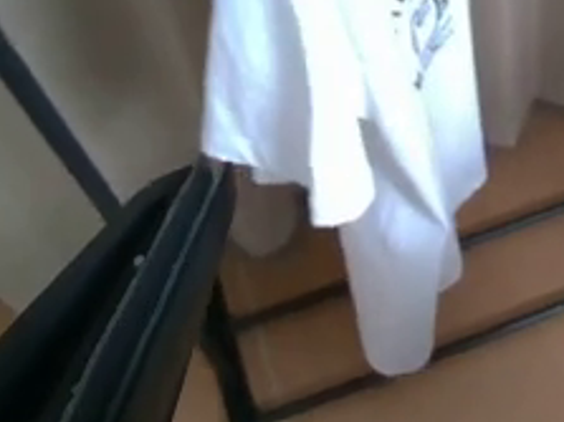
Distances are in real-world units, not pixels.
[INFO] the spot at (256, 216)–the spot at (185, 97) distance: 0.30 meters
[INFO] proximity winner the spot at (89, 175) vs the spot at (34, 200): The spot at (89, 175)
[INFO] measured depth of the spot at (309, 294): 1.37 meters
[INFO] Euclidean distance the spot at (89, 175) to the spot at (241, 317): 0.60 meters
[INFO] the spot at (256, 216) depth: 1.37 meters
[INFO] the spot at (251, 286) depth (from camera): 1.41 meters
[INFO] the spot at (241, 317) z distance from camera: 1.37 meters
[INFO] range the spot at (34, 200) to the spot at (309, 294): 0.43 meters
